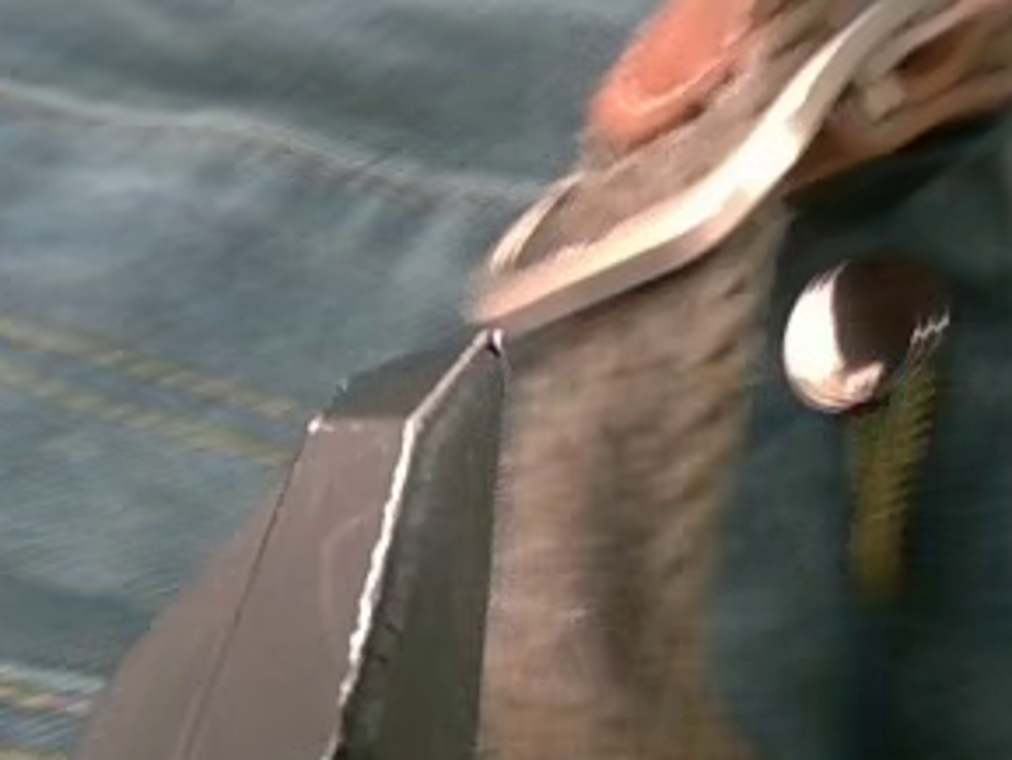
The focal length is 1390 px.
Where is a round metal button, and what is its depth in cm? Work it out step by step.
Pixel: (866, 320)
Edges: (795, 393), (922, 266)
Apparent span = √((922 - 795)² + (393 - 266)²) = 180 px
True span ≈ 2.1 cm
Distance = focal length · true span / apparent span = 1390 · 2.1 / 180 = 16.2 cm
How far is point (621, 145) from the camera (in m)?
0.125
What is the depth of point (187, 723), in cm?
6.1
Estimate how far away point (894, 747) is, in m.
0.126
